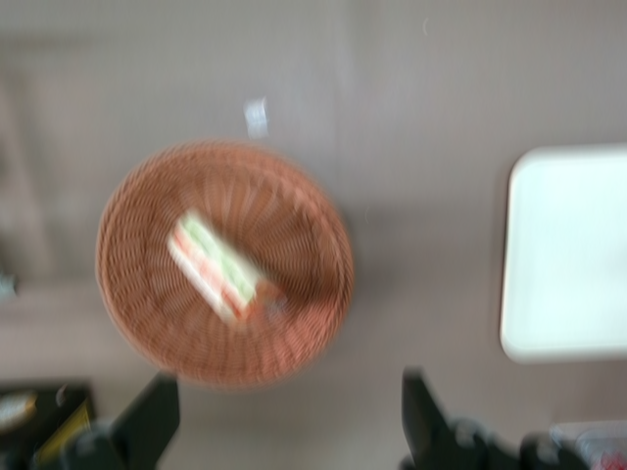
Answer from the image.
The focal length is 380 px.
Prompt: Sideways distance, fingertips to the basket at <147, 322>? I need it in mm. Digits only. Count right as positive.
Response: -198

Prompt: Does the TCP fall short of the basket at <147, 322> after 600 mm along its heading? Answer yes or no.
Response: No

